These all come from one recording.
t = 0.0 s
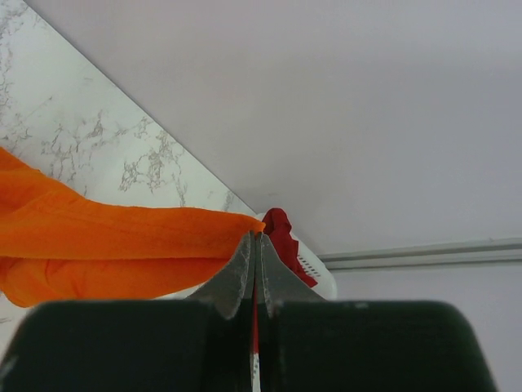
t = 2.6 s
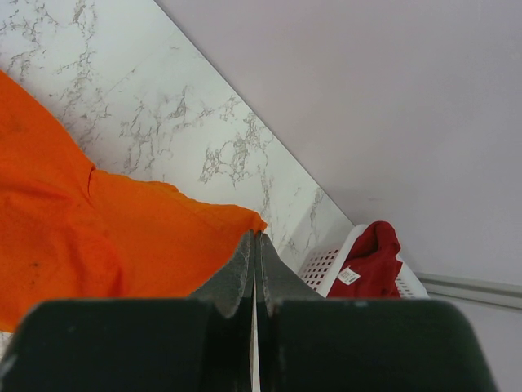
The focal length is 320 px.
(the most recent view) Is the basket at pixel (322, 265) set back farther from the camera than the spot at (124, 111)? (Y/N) Y
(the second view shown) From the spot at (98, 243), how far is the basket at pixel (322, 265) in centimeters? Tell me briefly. roughly 28.7cm
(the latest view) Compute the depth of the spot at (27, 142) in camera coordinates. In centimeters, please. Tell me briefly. Close to 29.5cm.
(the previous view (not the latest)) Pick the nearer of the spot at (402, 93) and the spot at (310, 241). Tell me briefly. The nearer one is the spot at (402, 93).
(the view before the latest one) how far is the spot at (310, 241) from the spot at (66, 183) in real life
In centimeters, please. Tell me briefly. 45.8cm
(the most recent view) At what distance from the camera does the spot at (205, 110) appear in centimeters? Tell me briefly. About 43.7cm.
